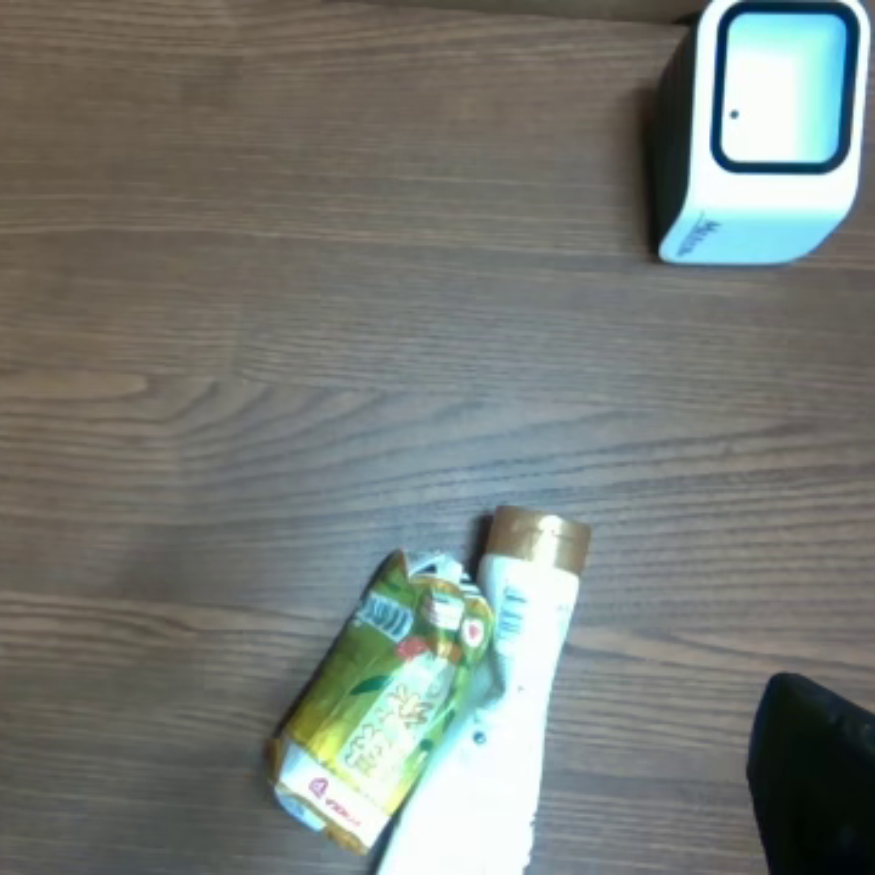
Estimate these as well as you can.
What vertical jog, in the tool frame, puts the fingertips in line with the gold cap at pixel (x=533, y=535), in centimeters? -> Down: 13.5 cm
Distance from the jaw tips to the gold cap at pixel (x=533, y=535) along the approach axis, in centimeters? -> 24.8 cm
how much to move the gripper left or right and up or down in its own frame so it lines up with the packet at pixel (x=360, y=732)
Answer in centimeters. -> Right: 1.6 cm, down: 20.6 cm
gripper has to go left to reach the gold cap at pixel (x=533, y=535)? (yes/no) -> No
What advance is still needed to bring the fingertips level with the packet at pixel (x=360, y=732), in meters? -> 0.194 m
